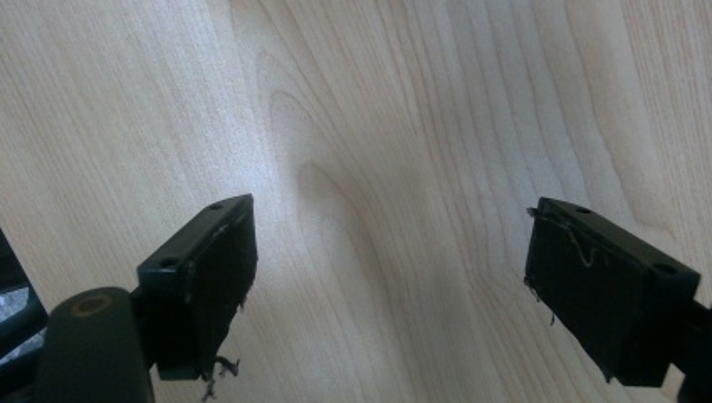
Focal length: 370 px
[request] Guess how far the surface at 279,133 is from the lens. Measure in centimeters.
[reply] That's 14.2 centimeters.
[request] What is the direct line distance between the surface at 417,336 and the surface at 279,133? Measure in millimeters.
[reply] Around 103 millimeters, point to point.
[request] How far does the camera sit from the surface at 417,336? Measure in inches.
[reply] 6.2 inches.
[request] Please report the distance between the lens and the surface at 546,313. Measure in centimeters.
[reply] It's 15.6 centimeters away.
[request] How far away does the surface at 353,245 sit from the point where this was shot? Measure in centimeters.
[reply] The depth is 15.0 centimeters.
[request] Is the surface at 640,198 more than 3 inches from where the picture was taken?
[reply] yes
